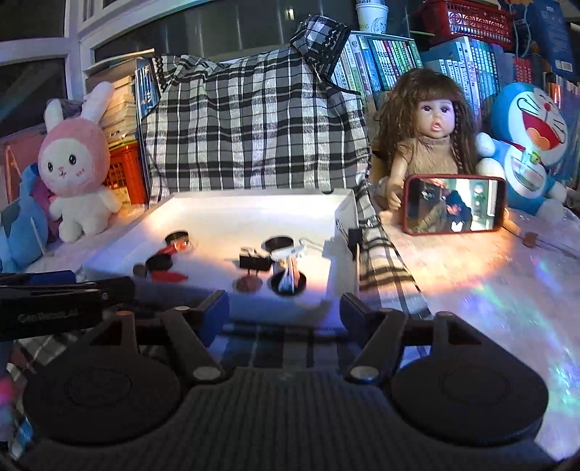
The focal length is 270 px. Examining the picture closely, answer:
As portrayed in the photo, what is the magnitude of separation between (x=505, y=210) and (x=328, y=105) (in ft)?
1.070

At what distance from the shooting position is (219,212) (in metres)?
0.416

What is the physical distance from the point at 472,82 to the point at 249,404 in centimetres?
58.2

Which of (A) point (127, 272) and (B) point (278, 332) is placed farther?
(A) point (127, 272)

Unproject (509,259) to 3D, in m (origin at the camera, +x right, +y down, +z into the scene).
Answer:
(0.268, 0.035, 0.242)

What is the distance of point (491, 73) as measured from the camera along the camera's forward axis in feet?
1.179

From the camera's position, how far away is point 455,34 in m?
0.347

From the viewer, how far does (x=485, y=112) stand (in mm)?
392

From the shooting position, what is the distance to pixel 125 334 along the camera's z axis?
0.068 meters

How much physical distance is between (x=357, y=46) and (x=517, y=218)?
1.375 ft

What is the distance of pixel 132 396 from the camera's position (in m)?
0.042

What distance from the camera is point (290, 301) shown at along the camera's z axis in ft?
0.643

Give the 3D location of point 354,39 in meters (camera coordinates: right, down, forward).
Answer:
(0.131, -0.372, 0.416)

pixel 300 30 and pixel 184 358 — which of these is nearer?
pixel 184 358

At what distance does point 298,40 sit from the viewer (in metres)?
0.362

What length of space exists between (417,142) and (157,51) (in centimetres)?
81.4

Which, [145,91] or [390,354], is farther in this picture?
[145,91]
